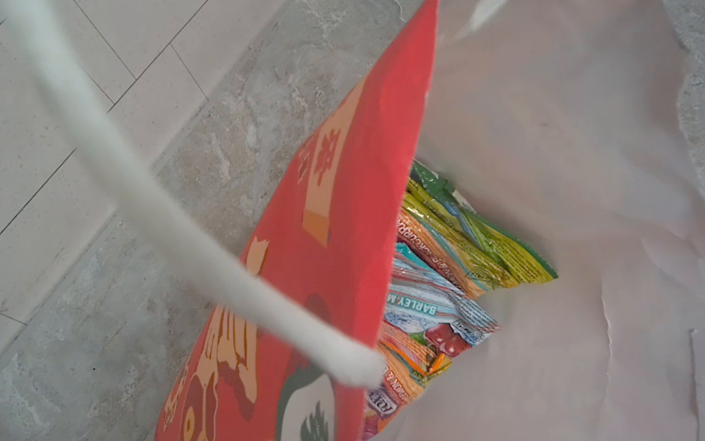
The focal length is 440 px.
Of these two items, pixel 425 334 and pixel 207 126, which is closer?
pixel 425 334

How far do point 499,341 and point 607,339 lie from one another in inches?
2.79

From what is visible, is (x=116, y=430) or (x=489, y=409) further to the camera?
(x=116, y=430)

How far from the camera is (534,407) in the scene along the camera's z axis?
30.9 centimetres

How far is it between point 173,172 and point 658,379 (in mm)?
486

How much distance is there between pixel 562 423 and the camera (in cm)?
30.2

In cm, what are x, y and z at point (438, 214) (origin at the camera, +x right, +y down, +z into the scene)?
(5.9, -0.3, 31.1)

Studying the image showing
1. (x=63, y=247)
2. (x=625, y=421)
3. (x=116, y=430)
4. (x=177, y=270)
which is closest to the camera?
(x=625, y=421)

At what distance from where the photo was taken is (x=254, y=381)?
0.128 metres

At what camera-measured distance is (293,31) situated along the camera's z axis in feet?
1.905

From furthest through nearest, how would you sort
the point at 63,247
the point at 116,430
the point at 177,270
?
the point at 63,247 → the point at 177,270 → the point at 116,430

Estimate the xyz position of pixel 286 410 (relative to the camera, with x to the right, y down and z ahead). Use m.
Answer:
(-0.017, 0.044, 0.107)

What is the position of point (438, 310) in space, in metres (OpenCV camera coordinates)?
(0.059, 0.060, 0.314)

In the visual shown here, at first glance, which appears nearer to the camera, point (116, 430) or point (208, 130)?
point (116, 430)

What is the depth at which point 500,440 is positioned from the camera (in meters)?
0.304

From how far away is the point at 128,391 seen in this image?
37.9 cm

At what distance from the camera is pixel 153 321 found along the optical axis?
408mm

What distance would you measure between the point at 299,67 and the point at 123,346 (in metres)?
0.357

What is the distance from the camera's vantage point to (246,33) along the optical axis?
606mm

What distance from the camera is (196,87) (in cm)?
56.4

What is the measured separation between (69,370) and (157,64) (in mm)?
331

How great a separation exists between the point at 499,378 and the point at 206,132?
40.6cm

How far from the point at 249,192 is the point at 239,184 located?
0.018 m
